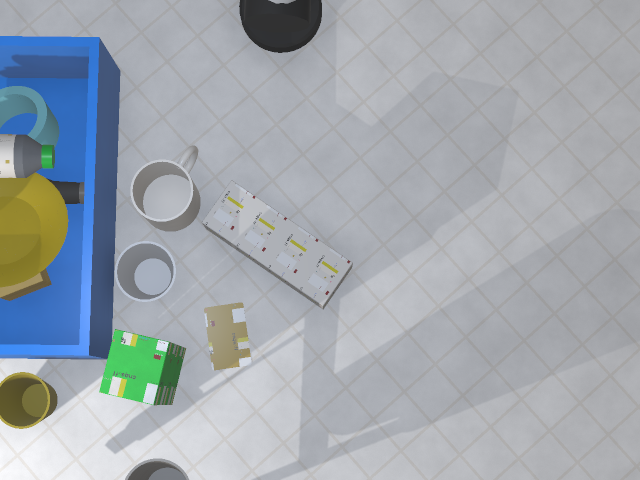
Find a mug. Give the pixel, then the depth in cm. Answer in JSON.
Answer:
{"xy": [167, 192], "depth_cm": 179.4}

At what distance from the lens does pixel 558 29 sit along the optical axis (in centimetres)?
182.4

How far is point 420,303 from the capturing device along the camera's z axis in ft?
5.83

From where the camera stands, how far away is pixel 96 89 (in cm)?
164.2

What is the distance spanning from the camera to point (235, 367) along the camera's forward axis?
176.9 cm

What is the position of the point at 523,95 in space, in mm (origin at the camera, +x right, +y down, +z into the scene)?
(282, -200, 1813)

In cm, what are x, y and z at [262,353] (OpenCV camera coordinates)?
(-7.8, 15.3, 177.1)

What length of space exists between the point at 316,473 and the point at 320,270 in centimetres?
27.5

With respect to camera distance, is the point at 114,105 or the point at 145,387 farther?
the point at 114,105

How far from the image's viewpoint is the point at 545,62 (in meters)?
1.82

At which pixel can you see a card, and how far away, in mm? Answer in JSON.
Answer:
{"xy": [227, 336], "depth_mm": 1773}

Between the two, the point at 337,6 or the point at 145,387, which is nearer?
the point at 145,387

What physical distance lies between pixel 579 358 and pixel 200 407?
515mm

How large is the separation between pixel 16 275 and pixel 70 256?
12.4 centimetres

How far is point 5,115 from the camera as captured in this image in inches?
69.18

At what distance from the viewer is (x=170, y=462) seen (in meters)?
1.53

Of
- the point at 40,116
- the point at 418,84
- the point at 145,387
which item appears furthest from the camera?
the point at 418,84

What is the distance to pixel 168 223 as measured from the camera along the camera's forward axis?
1.71m

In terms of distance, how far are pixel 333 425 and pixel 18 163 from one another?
0.54 metres
